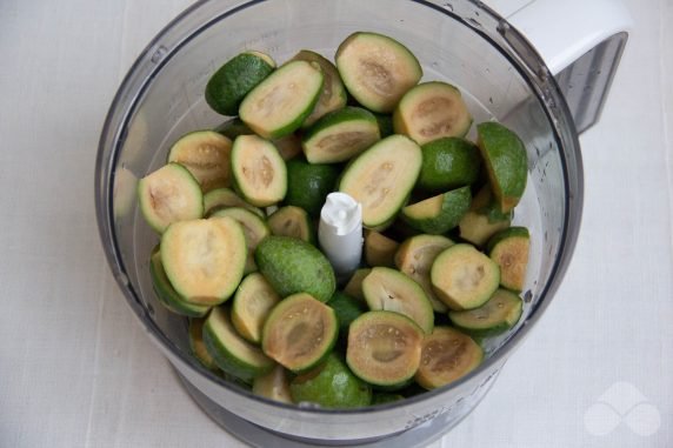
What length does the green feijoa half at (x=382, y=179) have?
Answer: 0.04 metres
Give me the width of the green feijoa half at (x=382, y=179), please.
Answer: 0.03 metres
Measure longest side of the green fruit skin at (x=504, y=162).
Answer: 0.04 metres
